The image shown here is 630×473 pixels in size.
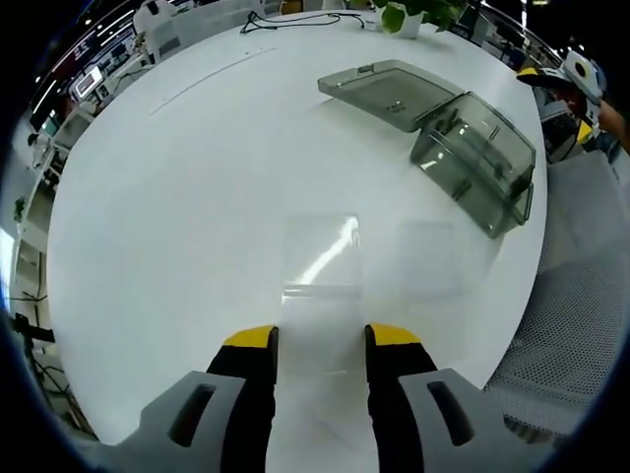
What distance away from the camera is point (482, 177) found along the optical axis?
166 mm

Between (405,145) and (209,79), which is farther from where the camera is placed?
(209,79)

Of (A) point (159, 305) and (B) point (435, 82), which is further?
(B) point (435, 82)

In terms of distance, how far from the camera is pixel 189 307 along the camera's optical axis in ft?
0.41

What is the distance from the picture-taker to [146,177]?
0.17 metres

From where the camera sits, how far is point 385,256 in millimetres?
139

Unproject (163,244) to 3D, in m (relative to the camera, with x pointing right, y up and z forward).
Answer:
(-0.135, -0.008, 0.143)

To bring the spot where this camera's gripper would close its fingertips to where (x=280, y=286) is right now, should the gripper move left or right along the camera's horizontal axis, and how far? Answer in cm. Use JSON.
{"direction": "left", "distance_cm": 3.0}

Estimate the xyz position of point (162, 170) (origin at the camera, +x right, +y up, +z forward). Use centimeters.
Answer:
(-17.4, 7.2, 17.4)

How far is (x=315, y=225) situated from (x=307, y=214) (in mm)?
10

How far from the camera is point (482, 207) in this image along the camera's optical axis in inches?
5.98

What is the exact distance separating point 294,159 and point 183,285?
13.9 cm

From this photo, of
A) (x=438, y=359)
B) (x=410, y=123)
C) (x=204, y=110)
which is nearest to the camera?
(x=438, y=359)

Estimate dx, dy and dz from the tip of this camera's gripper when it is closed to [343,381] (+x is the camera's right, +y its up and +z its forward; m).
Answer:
(0.012, -0.036, -0.007)

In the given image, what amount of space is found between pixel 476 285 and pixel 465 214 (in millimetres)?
63

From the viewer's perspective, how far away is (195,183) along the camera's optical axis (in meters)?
0.17

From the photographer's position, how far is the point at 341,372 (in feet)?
0.36

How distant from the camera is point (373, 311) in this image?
4.93 inches

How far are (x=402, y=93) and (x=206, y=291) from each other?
27.3 centimetres

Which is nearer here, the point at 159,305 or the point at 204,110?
the point at 159,305

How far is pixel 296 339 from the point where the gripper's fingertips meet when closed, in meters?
0.02

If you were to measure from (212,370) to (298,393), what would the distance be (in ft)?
0.23

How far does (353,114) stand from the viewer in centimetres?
19.4

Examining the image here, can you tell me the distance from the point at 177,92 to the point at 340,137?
0.35m

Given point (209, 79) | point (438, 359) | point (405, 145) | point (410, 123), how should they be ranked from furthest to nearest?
point (209, 79), point (405, 145), point (410, 123), point (438, 359)

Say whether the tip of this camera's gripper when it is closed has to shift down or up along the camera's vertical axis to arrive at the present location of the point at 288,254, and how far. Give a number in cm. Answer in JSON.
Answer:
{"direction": "up", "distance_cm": 4.5}

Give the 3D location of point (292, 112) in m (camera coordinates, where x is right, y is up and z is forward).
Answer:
(-0.029, 0.133, 0.196)
